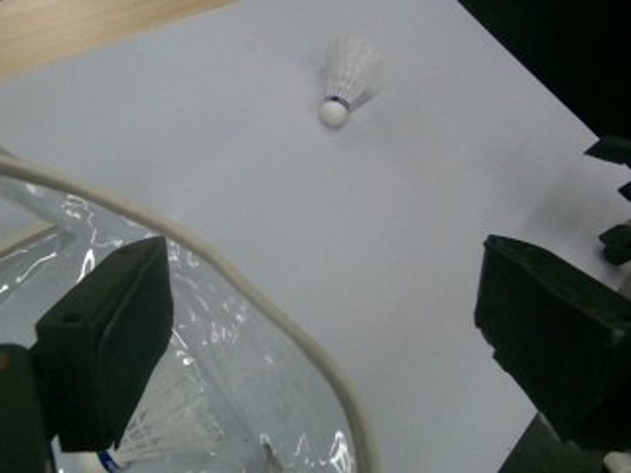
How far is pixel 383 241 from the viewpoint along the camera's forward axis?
401 millimetres

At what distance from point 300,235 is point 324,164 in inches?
3.22

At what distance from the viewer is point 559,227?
0.489 metres

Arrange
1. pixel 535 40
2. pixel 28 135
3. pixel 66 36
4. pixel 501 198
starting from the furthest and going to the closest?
pixel 535 40 > pixel 501 198 > pixel 66 36 > pixel 28 135

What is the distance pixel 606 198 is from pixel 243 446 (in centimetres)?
50.4

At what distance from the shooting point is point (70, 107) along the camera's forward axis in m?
0.344

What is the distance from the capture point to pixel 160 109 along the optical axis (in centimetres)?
37.4

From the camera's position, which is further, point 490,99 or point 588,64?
point 588,64

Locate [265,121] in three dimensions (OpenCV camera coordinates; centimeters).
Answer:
(-4.9, -11.1, 40.9)

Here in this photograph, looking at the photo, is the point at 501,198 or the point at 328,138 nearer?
the point at 328,138

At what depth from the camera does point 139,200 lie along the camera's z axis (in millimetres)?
334

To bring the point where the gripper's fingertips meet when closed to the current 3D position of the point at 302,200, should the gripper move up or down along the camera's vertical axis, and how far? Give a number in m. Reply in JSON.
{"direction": "up", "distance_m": 0.040}

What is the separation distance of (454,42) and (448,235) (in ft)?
0.927

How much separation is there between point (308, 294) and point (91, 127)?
0.752ft

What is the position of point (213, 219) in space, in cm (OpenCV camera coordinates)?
(-8.5, -1.4, 35.0)

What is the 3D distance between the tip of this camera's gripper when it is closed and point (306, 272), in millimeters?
248

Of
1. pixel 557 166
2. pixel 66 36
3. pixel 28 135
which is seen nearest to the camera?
pixel 28 135

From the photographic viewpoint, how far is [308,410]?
0.315m

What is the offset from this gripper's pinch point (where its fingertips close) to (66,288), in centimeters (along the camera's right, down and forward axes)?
(-17.7, 2.9, 17.5)

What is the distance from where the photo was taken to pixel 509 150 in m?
0.511

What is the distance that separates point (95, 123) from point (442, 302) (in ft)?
1.119

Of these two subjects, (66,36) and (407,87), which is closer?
(66,36)

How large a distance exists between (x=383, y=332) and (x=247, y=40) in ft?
1.056

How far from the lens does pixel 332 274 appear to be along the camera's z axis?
36.8 centimetres

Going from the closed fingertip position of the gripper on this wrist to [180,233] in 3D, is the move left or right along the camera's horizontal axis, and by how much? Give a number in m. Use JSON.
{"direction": "left", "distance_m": 0.106}

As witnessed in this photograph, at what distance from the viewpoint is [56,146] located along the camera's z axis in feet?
1.073

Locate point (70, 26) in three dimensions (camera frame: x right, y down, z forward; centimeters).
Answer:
(-23.5, -20.1, 38.9)
